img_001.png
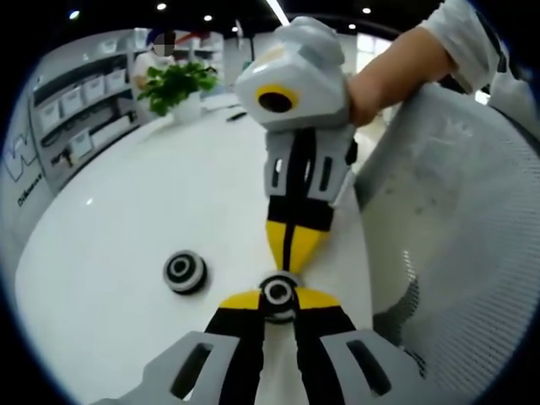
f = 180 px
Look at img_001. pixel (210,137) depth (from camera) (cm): 44
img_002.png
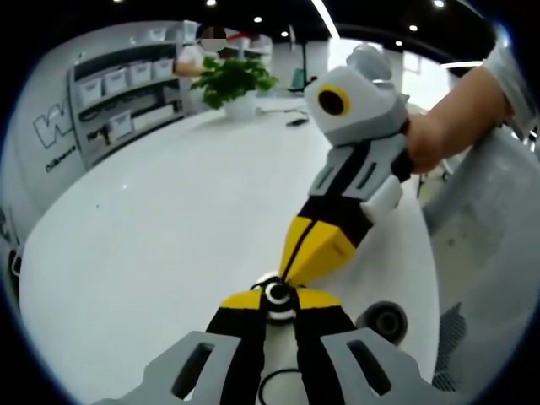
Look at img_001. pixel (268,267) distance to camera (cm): 16
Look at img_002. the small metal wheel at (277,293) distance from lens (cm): 12
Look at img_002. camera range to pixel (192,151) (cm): 42
